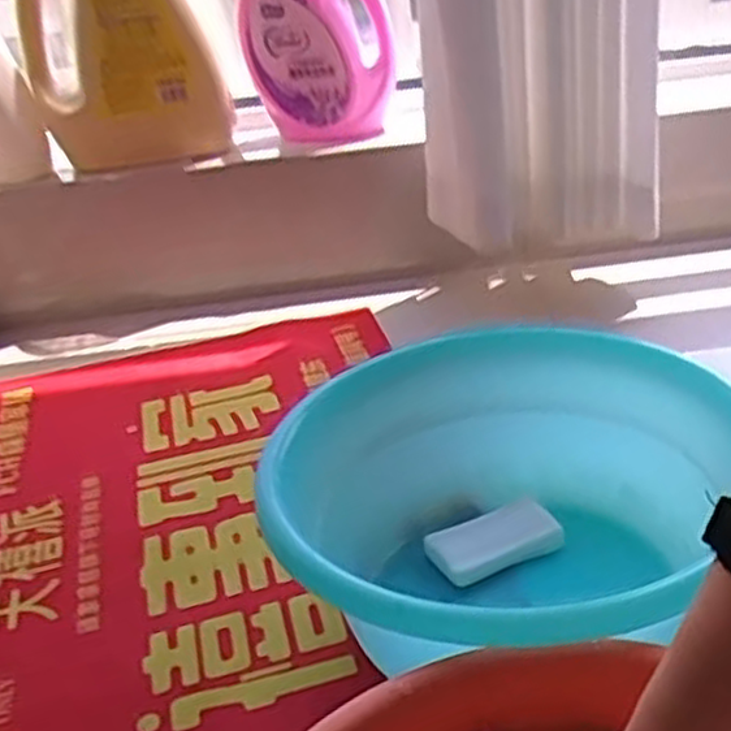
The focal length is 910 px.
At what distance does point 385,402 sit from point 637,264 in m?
0.656

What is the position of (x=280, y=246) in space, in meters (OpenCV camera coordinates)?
(-0.119, -0.168, 1.451)

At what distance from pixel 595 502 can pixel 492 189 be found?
1.546 ft

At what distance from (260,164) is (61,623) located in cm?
74.8

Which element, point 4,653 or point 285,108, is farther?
point 285,108

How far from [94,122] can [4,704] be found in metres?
0.854

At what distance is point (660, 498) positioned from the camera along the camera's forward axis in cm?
79.8

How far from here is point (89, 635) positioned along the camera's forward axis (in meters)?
0.793

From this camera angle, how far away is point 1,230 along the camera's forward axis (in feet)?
4.684

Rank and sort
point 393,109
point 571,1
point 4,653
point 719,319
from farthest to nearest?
point 393,109 → point 719,319 → point 571,1 → point 4,653

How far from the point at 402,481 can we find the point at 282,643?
0.175 m

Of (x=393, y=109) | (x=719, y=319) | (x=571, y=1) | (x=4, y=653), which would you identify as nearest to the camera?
(x=4, y=653)

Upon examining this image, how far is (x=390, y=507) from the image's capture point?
31.12 inches

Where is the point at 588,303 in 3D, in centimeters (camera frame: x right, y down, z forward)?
(31.0, -8.4, 127.3)

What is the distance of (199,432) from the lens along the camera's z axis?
42.68 inches

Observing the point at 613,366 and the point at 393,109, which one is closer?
the point at 613,366

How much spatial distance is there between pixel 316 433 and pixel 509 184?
1.725 feet

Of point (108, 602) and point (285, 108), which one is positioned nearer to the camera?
point (108, 602)

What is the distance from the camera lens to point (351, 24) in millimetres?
1310

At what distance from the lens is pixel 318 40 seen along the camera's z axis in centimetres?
129.4

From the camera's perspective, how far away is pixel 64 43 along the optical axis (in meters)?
1.407

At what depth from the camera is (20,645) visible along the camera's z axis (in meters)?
0.798

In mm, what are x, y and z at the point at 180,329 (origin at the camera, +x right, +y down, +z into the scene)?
(-250, -41, 1347)
